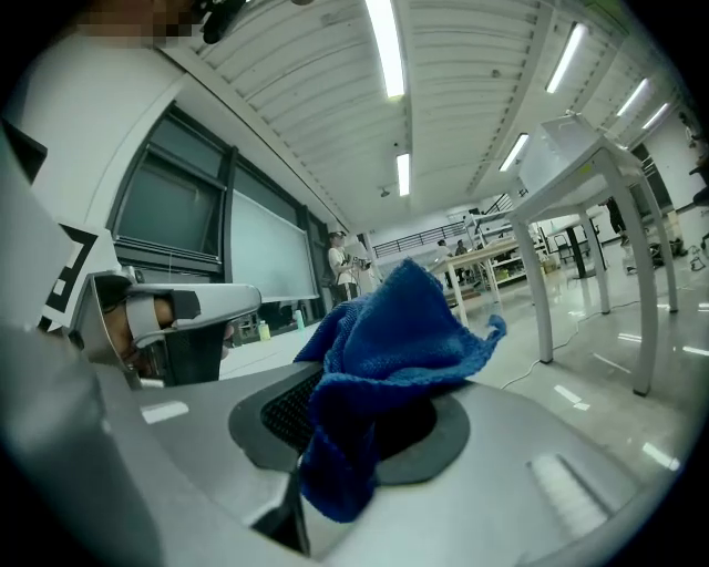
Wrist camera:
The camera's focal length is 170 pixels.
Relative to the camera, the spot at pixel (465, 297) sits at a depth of 10 feet.
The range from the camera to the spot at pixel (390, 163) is 9 feet.
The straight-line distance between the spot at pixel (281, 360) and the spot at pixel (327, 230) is 10 feet.
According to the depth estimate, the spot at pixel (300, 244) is 9 feet from the camera.
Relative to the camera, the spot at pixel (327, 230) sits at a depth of 13 feet.
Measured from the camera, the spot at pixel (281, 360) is 4 feet away.
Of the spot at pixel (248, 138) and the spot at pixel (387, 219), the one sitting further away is the spot at pixel (387, 219).
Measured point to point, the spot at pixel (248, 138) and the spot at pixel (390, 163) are 7 feet apart.
